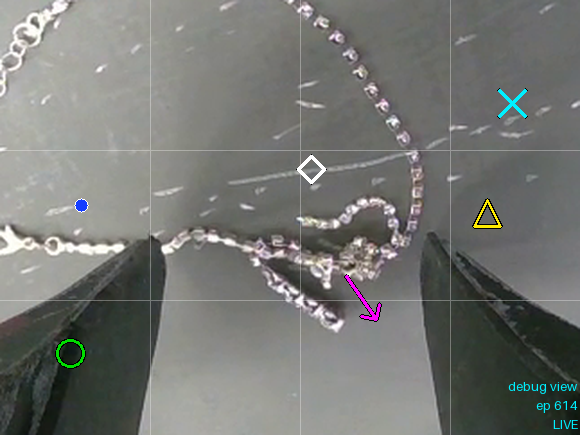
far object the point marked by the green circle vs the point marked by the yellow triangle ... point marked by the yellow triangle
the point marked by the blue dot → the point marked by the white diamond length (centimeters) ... 5
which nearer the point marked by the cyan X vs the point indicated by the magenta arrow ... point marked by the cyan X
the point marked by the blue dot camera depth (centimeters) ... 16
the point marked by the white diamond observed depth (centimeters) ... 15
